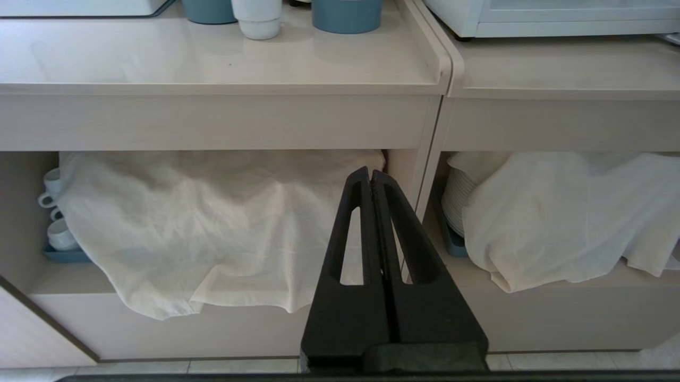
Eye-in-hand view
**Compute the depth of the cloth-covered shelf located at <212, 228> in camera coordinates.**
730 millimeters, roughly.

**What depth does the camera see the spot at <73, 365> at?**
Depth: 973 millimeters.

**Say how much deeper the spot at <90, 240> sits than the spot at <421, 99>.**
285 millimeters more distance.

**Work out how far the spot at <568, 323> is from the camera's viewpoint.**
Close to 922 millimeters.

**Checking: how far is the spot at <288, 229> from my camera right now?**
718 millimeters, roughly.

